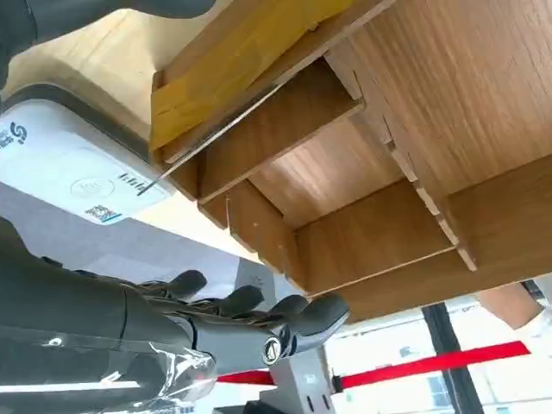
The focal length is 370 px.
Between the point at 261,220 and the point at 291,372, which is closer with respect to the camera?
the point at 261,220

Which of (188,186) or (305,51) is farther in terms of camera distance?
(188,186)

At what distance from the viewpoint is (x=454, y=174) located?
228mm

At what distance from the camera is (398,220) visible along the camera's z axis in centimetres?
22.3

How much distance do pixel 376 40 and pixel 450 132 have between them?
6.9cm

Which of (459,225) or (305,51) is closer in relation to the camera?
(305,51)

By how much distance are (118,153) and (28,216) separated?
1.704m

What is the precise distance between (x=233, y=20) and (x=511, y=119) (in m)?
0.150

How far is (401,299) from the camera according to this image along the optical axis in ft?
0.764

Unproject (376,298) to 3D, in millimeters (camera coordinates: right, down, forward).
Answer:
(63, 58, 242)

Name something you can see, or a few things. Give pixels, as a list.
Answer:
- card (210,139)

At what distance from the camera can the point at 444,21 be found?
0.167 metres

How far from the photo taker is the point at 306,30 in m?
0.142

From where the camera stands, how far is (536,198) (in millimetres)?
213

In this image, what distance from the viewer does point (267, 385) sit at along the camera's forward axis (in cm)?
123.6

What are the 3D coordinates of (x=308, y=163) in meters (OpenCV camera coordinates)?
(0.019, -0.026, 0.226)

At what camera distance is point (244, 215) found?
224 mm

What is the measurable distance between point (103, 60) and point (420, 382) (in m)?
4.001
